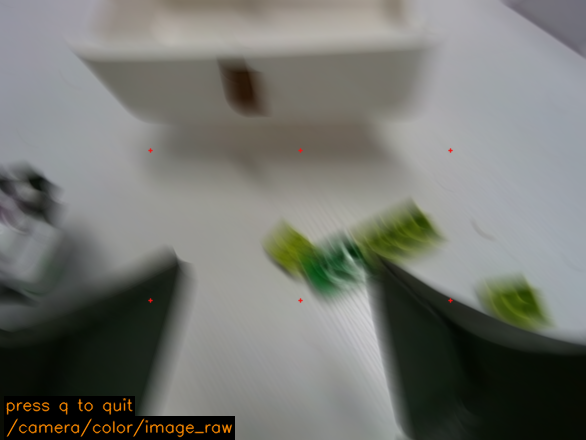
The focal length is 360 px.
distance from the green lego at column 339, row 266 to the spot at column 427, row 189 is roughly 11.8 cm
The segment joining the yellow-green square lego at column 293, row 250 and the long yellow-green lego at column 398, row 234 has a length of 9.3 cm.
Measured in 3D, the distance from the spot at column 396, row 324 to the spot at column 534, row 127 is 33.5 cm.
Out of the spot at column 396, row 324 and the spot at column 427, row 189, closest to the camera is the spot at column 396, row 324.
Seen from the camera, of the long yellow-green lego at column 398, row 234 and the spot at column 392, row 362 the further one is the long yellow-green lego at column 398, row 234.
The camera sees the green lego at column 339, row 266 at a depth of 30.6 cm.
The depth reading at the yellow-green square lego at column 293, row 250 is 31.8 cm.
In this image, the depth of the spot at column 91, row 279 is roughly 35.6 cm.
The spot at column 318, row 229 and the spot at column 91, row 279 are 23.2 cm apart.
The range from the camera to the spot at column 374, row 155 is 36.4 cm.
